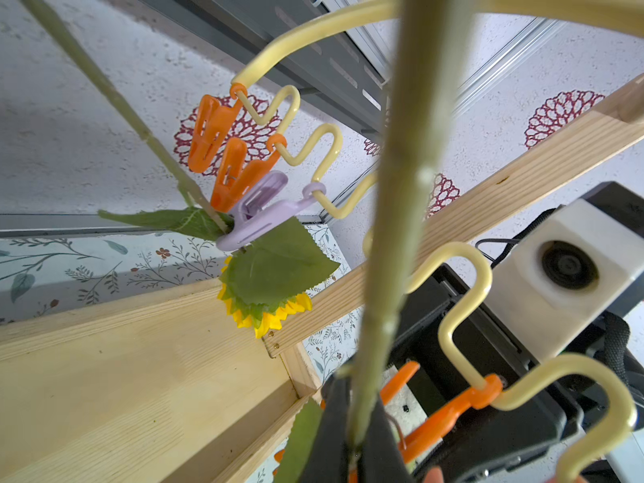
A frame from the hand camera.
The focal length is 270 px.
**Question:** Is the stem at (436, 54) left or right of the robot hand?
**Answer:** Right!

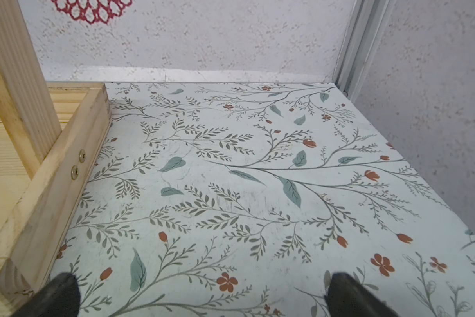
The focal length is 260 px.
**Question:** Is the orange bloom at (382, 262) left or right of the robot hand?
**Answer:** Right!

